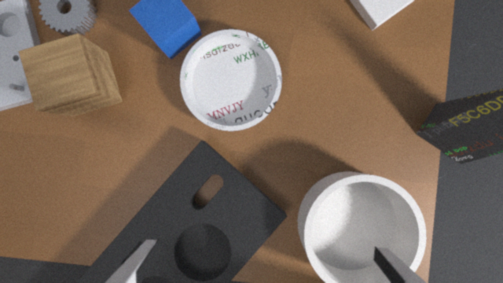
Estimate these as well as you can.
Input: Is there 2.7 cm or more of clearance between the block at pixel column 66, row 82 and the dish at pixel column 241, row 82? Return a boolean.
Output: true
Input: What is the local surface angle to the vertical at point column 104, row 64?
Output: roughly 0 degrees
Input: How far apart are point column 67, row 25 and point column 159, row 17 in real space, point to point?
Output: roughly 8.1 cm
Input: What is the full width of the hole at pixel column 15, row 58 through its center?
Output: roughly 0.5 cm
